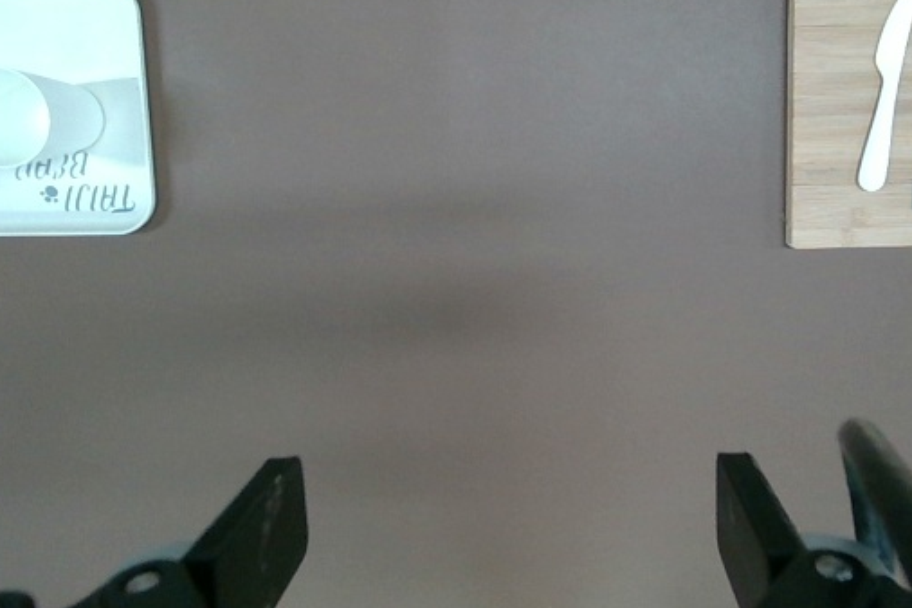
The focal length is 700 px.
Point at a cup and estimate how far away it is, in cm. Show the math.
Pixel: (29, 116)
Edge pixels: (39, 76), (39, 156)
Apparent span = 156 - 76 = 80 px
Actual span ≈ 6.1 cm
Depth = focal length · actual span / apparent span = 700 · 6.1 / 80 = 53.4 cm
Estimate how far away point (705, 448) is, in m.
0.633
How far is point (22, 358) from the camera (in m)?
0.629
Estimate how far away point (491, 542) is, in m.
0.647
